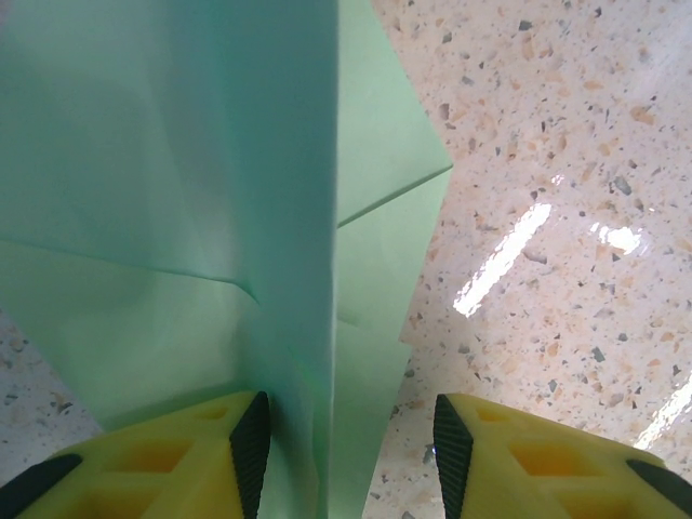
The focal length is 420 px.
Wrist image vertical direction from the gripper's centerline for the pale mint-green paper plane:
Up.
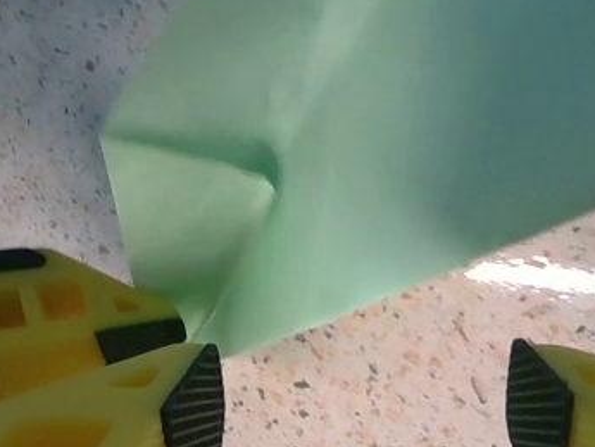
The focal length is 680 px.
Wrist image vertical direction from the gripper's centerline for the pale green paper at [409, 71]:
Up.
